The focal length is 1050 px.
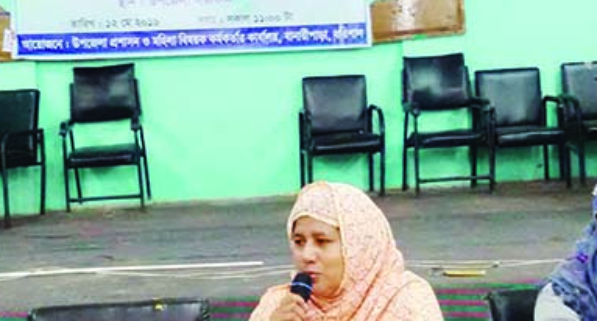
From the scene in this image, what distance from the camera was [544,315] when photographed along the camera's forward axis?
1914mm

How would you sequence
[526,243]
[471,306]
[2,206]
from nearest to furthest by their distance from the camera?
[471,306]
[526,243]
[2,206]

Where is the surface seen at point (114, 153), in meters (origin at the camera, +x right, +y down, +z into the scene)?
(-1.06, -0.04, 5.96)

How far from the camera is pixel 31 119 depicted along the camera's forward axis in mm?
6008

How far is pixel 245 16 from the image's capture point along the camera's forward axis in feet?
21.4

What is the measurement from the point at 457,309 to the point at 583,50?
3837mm

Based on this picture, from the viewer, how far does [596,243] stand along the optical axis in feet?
6.40

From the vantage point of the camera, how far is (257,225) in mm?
5356

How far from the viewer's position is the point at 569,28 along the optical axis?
6786 millimetres

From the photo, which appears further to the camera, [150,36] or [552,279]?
[150,36]

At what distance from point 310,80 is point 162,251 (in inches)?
84.2

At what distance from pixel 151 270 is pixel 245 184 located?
259cm

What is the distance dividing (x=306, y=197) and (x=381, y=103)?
484 cm

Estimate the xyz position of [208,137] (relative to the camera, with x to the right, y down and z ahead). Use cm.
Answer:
(-57, -14, 661)

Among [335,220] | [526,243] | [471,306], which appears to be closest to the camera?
[335,220]

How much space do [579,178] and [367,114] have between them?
1414mm

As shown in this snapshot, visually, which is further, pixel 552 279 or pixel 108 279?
pixel 108 279

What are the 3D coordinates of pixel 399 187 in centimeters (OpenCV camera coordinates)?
(64, 17, 669)

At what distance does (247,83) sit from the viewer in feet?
21.7

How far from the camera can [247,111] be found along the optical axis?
6.63 meters

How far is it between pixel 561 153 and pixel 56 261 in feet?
10.7

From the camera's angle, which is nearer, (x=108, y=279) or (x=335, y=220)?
(x=335, y=220)

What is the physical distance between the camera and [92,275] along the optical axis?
407cm
